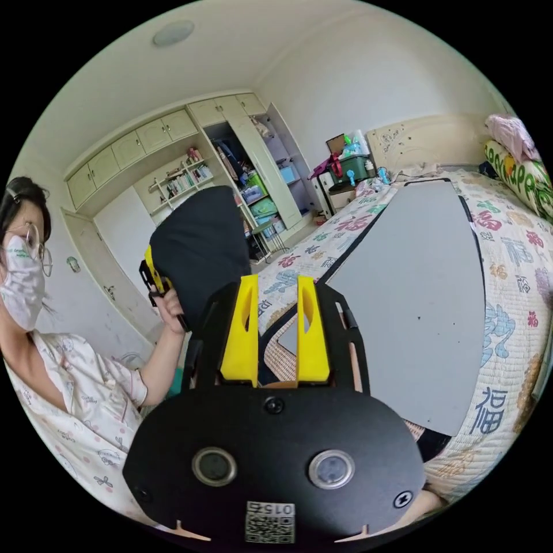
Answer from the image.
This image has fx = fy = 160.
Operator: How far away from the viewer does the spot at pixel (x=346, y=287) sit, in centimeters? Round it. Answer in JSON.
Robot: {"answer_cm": 59}
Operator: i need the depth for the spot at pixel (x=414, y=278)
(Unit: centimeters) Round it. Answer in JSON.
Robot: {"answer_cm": 43}
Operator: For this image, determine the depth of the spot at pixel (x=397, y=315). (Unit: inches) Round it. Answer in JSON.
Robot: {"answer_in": 15}
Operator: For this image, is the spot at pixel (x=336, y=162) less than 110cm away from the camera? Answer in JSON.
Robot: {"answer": false}
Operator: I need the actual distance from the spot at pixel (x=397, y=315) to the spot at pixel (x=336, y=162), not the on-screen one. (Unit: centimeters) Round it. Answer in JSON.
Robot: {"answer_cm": 278}
